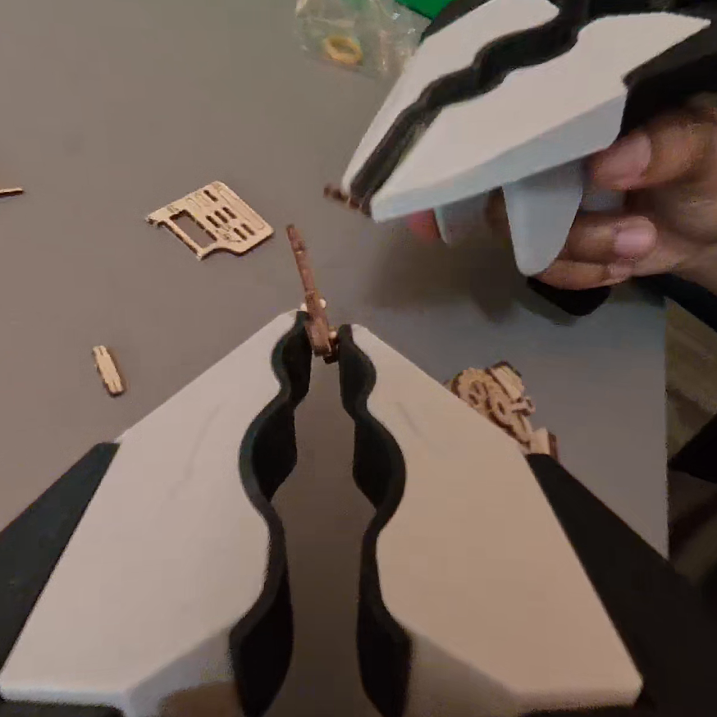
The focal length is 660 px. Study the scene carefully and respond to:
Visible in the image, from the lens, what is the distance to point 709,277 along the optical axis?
1.025ft

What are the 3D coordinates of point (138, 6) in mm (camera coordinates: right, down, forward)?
(-95, -150, 289)

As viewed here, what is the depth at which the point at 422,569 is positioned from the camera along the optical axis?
7.6 centimetres

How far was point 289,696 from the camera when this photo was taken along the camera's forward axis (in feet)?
0.504

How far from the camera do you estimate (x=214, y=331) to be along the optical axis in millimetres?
207

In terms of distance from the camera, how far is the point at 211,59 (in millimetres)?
292

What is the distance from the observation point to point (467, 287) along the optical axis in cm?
28.6

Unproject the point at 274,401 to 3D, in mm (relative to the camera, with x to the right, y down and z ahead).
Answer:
(-14, 7, 104)

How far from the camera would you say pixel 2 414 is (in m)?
0.160

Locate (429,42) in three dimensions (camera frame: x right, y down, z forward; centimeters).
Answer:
(1.9, -8.5, 18.5)

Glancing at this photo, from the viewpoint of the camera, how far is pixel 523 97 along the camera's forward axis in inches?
6.13

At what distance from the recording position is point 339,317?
0.778 ft
